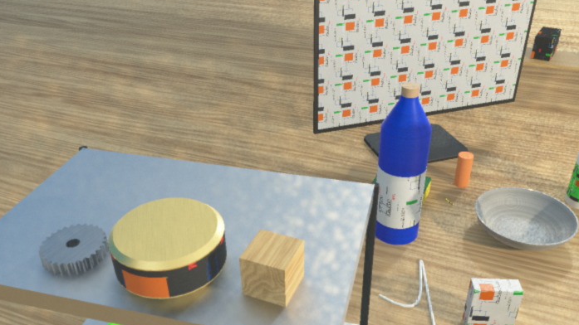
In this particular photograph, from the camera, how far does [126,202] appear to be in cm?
49.2

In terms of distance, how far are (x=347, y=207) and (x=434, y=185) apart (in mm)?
790

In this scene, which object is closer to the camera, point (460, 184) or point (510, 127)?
point (460, 184)

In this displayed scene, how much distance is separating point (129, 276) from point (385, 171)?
66.6cm

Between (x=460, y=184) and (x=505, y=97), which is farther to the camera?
(x=505, y=97)

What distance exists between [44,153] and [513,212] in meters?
1.118

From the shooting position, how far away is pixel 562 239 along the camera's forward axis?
101.7 centimetres

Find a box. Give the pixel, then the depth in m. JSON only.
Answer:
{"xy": [492, 304], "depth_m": 0.830}

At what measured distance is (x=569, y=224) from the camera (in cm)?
103.8

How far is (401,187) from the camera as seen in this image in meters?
0.976

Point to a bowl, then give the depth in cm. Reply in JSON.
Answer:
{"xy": [526, 218], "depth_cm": 110.1}

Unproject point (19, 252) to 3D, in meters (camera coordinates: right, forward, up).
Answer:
(-0.217, 0.435, -0.073)

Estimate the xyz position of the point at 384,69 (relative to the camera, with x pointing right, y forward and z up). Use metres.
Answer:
(0.212, 1.227, 0.209)

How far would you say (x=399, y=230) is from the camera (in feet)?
3.364

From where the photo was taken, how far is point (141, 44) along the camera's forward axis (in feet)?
6.851

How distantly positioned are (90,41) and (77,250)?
1904mm

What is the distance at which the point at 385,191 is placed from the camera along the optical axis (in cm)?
99.7

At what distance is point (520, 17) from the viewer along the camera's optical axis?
126.6 centimetres
